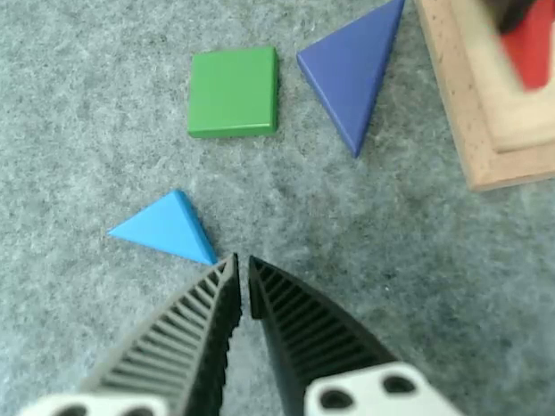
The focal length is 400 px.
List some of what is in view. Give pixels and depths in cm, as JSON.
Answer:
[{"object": "light blue triangle", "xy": [165, 227], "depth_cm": 16.3}, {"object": "dark blue triangle", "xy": [352, 72], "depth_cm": 15.7}, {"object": "tray", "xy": [459, 109], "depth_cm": 14.9}, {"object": "green square", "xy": [234, 92], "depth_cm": 16.2}]

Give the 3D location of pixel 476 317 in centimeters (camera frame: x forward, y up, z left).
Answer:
(14.4, -3.8, -6.9)

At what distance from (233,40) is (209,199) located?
7.1 cm

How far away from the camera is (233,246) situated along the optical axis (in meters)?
0.165

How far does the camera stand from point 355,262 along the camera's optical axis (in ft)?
0.506

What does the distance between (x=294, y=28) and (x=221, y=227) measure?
90mm

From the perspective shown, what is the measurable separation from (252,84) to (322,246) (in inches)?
2.77

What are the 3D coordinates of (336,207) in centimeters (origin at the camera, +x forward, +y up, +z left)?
(15.9, 0.0, -2.3)

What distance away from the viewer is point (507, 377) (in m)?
0.141

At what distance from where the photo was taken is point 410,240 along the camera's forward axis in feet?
0.497

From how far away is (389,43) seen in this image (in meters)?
0.159

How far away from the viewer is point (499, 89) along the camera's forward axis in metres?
0.149

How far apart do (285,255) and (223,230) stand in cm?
2.8

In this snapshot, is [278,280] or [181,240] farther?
[181,240]

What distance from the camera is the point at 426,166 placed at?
0.155 meters

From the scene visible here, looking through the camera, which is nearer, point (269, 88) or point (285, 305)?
point (285, 305)

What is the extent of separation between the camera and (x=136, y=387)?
3.04 inches

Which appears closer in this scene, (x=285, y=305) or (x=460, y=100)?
(x=285, y=305)
